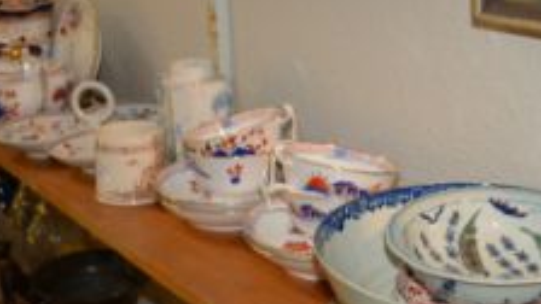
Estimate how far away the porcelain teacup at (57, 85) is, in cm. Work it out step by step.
Opposite edges: (51, 58), (55, 111)
Actual size ≈ 8.1 cm
Size in the image = √((55 − 51)² + (111 − 58)²) = 53 px
Focal length ≈ 990 px
Distance from the camera = focal length × actual size ÷ size in the image = 990 × 8.1 ÷ 53 = 151.3 cm
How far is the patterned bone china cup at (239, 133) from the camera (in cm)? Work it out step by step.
Opposite edges: (182, 144), (296, 125)
Actual size ≈ 12.0 cm
Size in the image = √((296 − 182)² + (144 − 125)²) = 116 px
Distance from the camera = focal length × actual size ÷ size in the image = 990 × 12.0 ÷ 116 = 102.4 cm
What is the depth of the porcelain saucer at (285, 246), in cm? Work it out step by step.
Opposite edges: (256, 207), (315, 282)
Actual size ≈ 9.2 cm
Size in the image = √((315 − 256)² + (282 − 207)²) = 95 px
Distance from the camera = focal length × actual size ÷ size in the image = 990 × 9.2 ÷ 95 = 95.9 cm
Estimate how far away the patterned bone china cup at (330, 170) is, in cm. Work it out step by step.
Opposite edges: (276, 162), (398, 180)
Actual size ≈ 11.3 cm
Size in the image = √((398 − 276)² + (180 − 162)²) = 123 px
Distance from the camera = focal length × actual size ÷ size in the image = 990 × 11.3 ÷ 123 = 91.0 cm
